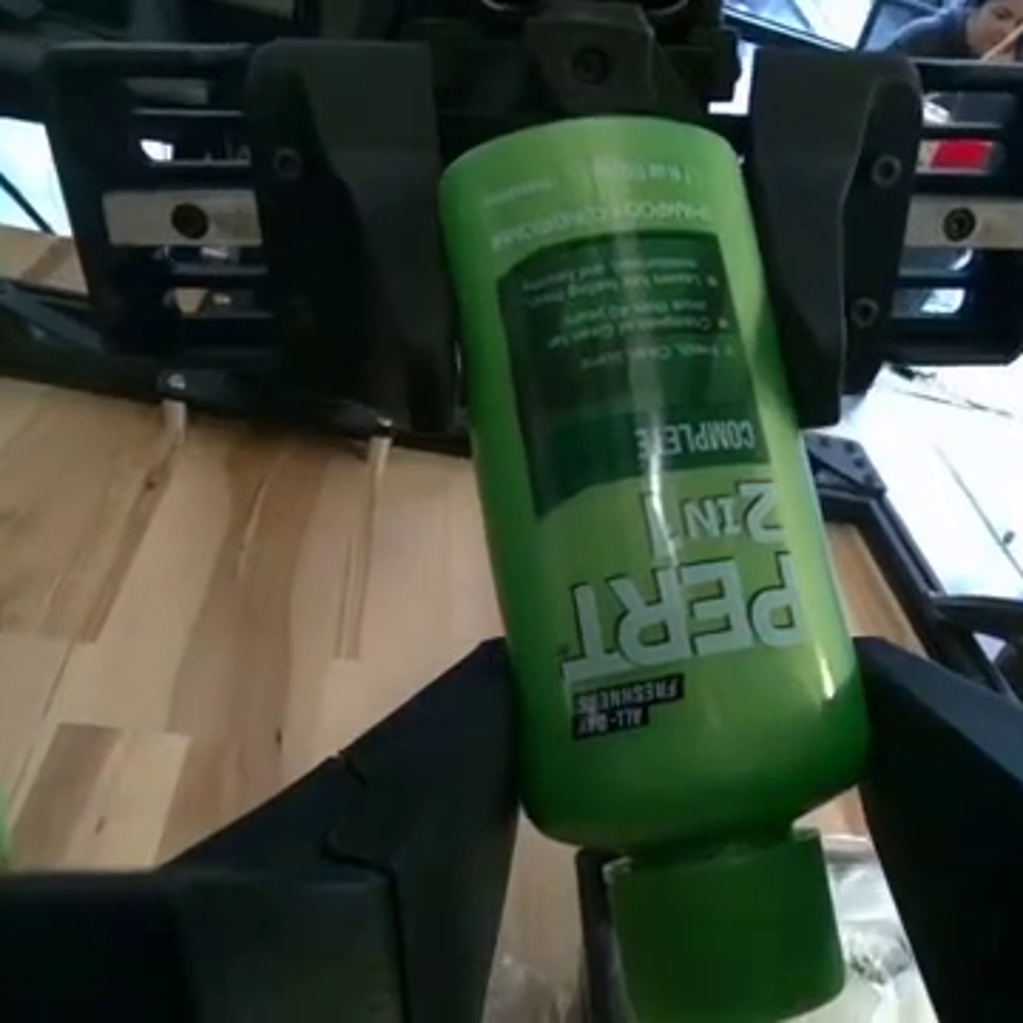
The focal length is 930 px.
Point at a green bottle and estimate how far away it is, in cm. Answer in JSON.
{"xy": [691, 708], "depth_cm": 8.9}
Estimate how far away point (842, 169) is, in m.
0.14
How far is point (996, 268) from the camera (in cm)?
17.8
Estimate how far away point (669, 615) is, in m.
0.09
